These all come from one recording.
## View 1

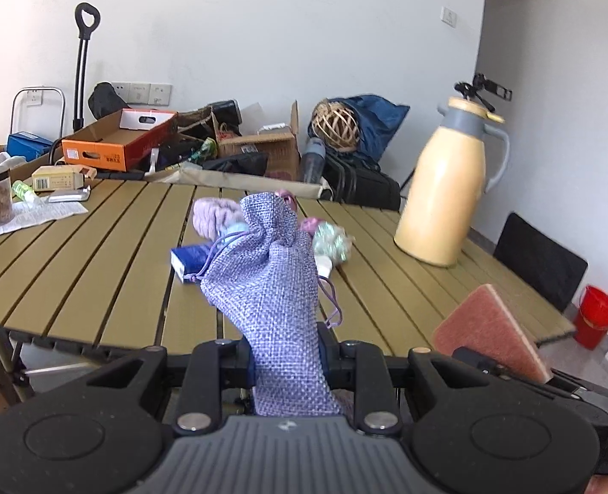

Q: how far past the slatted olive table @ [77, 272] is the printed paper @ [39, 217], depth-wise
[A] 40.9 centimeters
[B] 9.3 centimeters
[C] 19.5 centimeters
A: B
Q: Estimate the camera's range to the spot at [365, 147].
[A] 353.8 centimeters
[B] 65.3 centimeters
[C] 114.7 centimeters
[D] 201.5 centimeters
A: C
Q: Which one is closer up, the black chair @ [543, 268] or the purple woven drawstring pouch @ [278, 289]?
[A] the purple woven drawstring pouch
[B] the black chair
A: A
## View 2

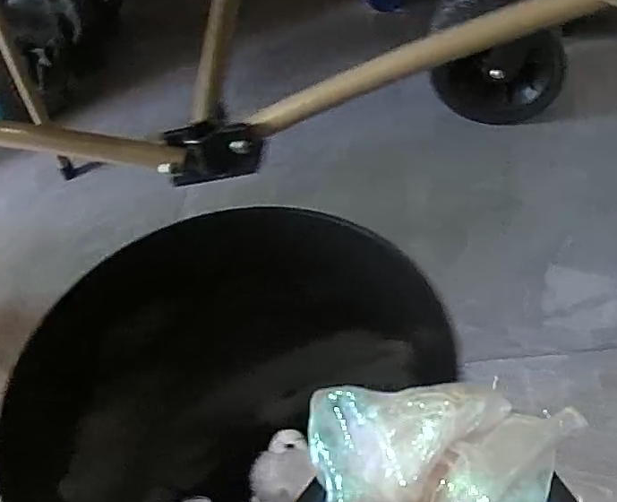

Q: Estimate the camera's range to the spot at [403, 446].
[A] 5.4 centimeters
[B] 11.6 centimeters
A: B
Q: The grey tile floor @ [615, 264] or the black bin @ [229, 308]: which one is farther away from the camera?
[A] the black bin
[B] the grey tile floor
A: B
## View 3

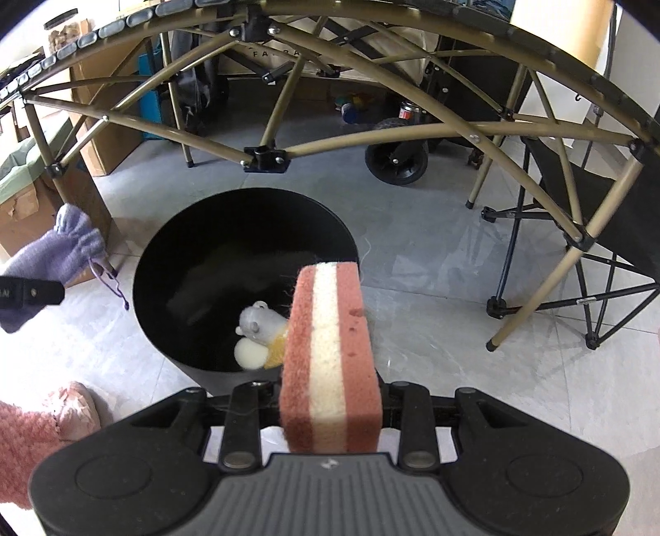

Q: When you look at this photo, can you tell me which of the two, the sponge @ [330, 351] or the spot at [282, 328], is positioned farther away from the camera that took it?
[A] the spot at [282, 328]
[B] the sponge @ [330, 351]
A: A
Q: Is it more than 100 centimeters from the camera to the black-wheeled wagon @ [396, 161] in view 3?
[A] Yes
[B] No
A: B
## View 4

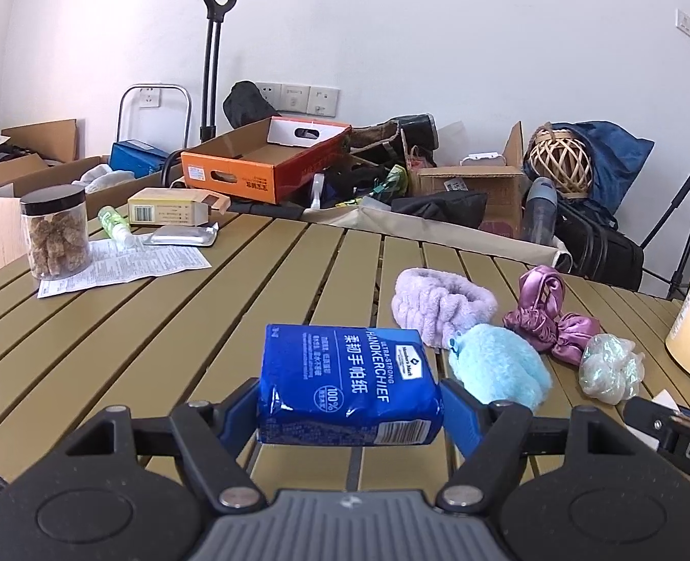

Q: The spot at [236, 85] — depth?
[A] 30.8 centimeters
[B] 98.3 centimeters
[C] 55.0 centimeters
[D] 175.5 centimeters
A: B
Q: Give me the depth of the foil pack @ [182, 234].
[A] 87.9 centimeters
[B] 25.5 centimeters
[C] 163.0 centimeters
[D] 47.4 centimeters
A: D
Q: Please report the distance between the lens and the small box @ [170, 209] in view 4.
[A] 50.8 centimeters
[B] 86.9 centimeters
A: A
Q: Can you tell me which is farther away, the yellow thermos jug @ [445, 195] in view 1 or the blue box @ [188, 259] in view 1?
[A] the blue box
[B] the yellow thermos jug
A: B
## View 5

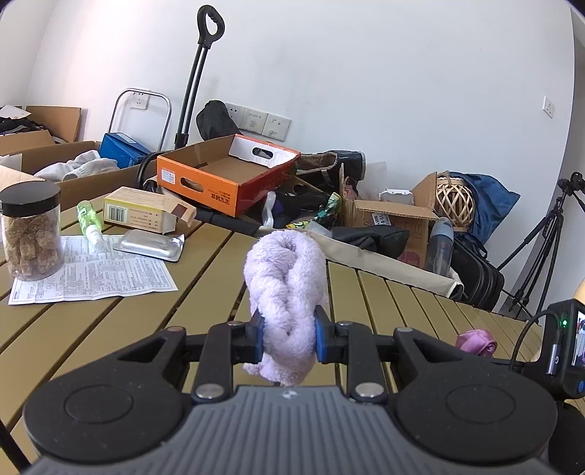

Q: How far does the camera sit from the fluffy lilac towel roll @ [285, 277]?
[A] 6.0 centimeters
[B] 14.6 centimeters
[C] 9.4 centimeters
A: B
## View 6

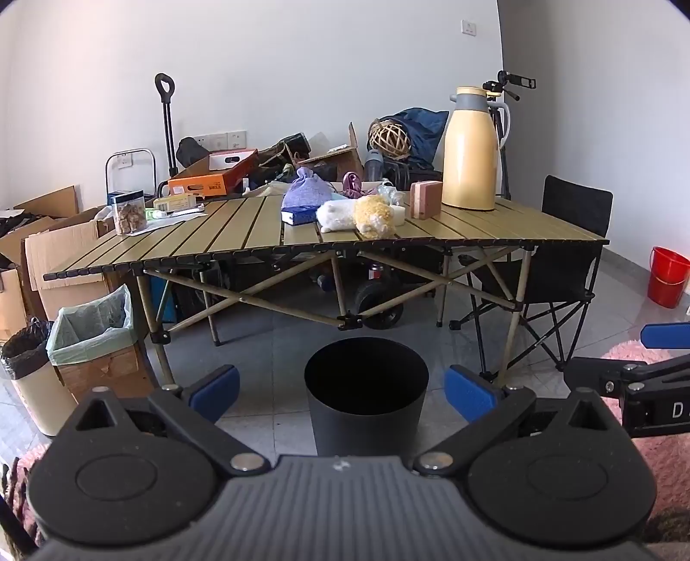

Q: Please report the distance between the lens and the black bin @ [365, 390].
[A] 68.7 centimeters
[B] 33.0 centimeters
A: A
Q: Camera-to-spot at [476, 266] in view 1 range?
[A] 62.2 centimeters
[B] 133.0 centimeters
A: A
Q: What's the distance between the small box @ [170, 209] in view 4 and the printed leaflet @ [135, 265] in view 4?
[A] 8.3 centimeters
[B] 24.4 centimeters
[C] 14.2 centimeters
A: C
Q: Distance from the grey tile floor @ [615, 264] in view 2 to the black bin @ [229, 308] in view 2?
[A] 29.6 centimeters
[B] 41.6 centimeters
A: B
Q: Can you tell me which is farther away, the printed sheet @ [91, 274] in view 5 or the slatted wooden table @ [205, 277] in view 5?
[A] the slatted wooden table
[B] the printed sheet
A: A
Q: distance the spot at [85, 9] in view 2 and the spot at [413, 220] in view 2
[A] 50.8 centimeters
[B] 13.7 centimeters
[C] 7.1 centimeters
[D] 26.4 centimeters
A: A
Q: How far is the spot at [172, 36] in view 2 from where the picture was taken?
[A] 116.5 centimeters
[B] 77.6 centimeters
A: A
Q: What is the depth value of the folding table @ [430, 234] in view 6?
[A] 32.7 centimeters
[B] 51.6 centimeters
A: B
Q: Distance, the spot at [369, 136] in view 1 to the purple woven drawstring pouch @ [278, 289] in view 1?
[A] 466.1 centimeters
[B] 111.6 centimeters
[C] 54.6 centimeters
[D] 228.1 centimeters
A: B
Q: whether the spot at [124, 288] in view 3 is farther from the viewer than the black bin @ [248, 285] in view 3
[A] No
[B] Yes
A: B
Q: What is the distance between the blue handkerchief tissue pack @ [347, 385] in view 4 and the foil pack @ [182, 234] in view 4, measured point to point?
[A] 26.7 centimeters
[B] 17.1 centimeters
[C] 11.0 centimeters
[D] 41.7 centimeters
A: D
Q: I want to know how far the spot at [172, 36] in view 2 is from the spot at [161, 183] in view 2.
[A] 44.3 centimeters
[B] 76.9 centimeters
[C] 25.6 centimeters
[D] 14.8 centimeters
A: A
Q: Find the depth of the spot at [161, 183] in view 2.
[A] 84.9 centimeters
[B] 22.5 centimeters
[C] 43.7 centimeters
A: A
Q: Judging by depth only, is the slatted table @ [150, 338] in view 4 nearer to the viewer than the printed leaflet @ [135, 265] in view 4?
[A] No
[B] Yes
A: B
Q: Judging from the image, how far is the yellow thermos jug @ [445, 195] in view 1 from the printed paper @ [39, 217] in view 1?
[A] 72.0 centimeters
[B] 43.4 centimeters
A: A
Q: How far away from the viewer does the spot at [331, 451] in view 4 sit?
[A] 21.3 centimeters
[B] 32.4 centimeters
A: A
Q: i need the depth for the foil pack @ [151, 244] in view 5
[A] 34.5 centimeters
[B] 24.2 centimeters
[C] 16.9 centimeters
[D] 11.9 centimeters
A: A
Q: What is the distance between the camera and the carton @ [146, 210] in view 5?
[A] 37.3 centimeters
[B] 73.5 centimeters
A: A
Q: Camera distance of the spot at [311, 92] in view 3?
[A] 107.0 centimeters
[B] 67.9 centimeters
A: A
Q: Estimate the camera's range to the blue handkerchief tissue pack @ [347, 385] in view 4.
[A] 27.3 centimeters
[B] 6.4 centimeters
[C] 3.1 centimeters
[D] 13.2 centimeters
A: D
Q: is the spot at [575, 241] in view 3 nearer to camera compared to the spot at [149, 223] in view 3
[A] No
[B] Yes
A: B
